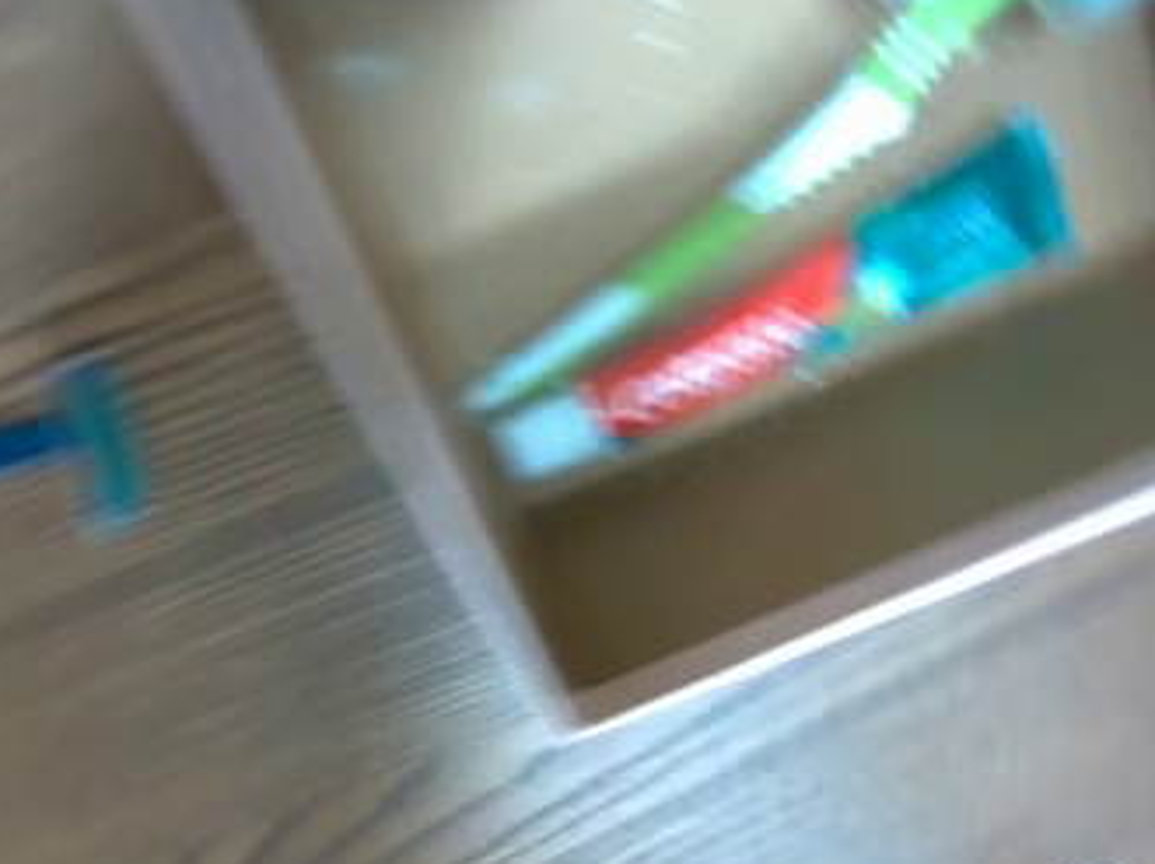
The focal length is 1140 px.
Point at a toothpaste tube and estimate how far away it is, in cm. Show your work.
Pixel: (971, 229)
Edge pixels: (528, 482), (1054, 176)
Apparent size = √((1054 − 528)² + (482 − 176)²) = 609 px
True size ≈ 14.7 cm
Distance = focal length × true size / apparent size = 1140 × 14.7 / 609 = 27.5 cm
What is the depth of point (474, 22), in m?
0.253
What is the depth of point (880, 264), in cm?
27.6
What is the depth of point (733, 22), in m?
0.256
